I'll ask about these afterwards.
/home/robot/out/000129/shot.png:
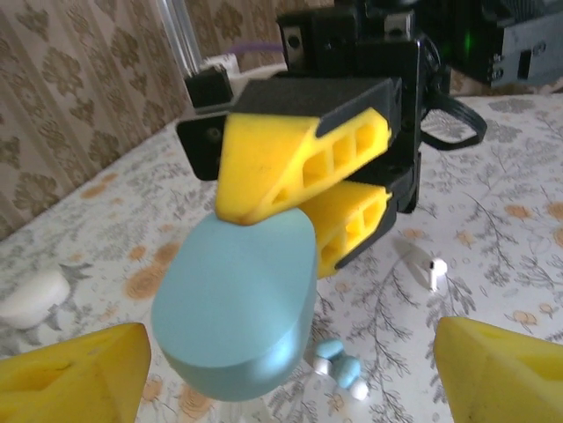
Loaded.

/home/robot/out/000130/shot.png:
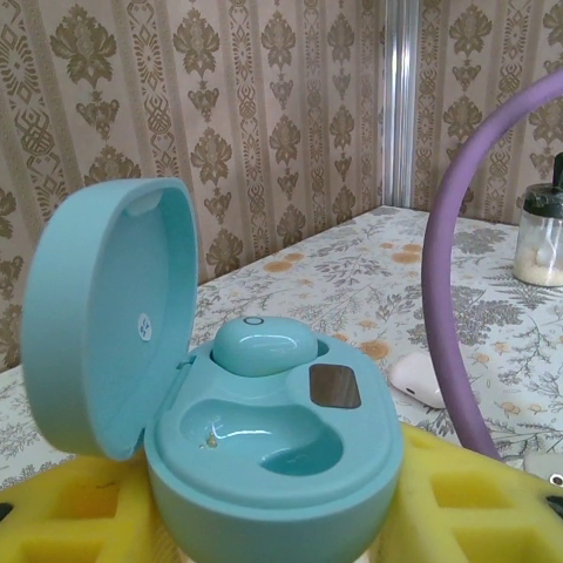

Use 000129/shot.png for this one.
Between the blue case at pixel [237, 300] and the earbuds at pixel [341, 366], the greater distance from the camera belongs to the earbuds.
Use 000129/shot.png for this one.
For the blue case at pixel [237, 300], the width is 41 mm.
